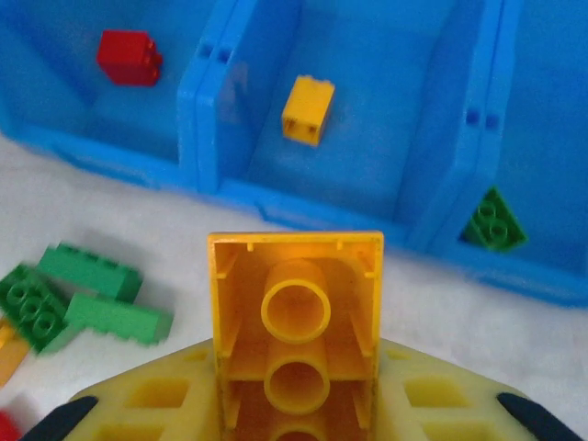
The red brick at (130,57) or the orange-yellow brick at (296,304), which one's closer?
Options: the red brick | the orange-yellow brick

the orange-yellow brick

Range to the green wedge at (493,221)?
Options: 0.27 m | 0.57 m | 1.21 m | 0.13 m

0.27 m

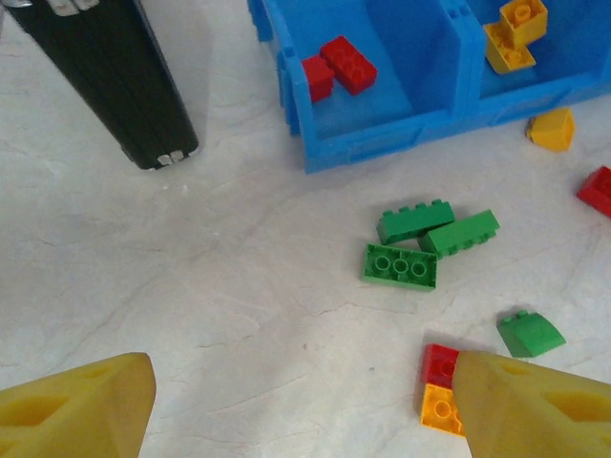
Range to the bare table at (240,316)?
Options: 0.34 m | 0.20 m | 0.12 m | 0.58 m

0.34 m

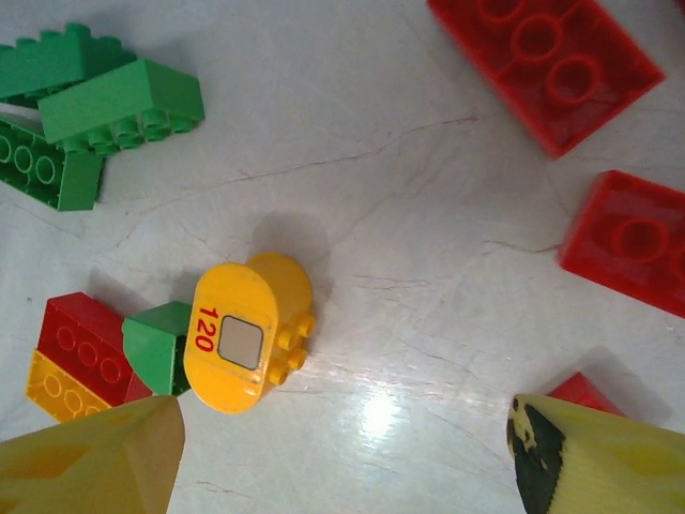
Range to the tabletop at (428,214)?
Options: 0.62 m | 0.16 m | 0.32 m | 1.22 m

0.16 m

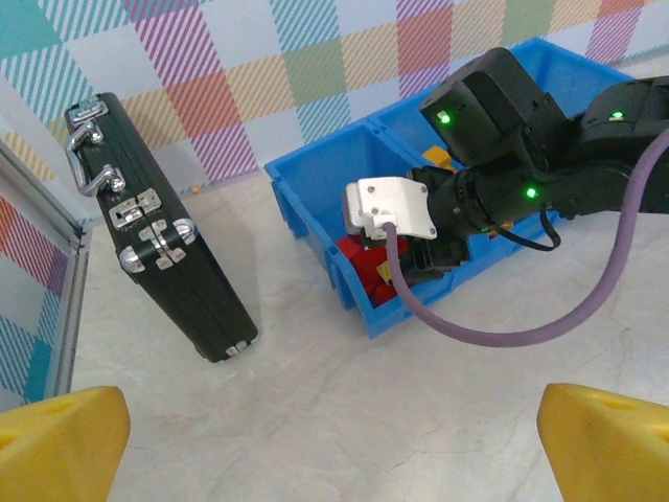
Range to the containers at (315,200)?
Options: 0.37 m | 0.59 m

0.59 m

